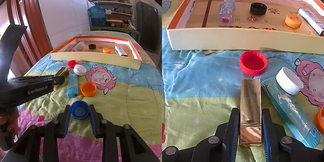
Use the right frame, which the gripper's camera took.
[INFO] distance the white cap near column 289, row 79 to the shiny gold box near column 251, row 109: 0.048 m
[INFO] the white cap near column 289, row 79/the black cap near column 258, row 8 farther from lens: the black cap
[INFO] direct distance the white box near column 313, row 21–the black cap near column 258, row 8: 0.109 m
